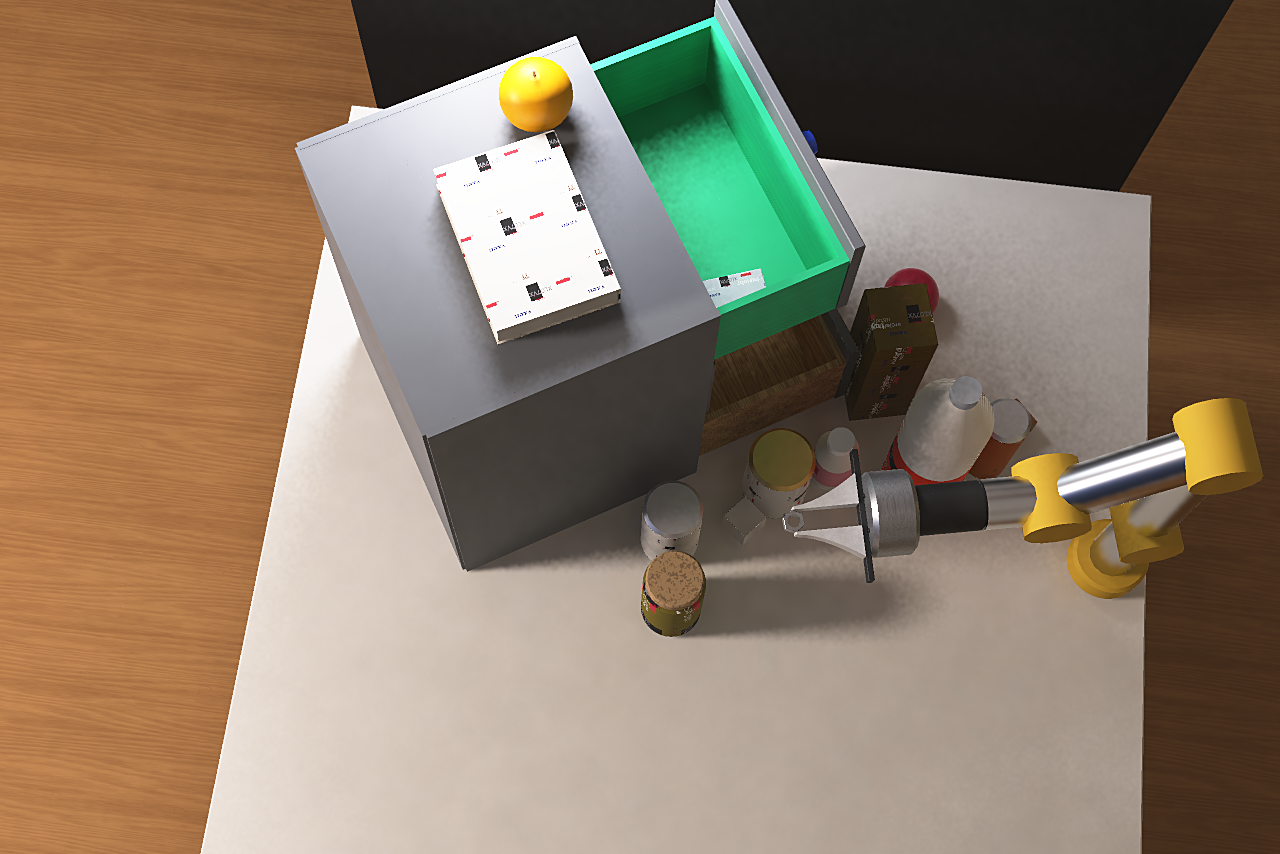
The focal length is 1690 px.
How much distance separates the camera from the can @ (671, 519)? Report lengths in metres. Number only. 1.82
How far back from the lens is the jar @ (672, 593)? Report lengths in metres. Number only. 1.78
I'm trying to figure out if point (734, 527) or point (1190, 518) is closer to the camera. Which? point (734, 527)
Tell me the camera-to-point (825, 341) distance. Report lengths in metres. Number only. 1.91
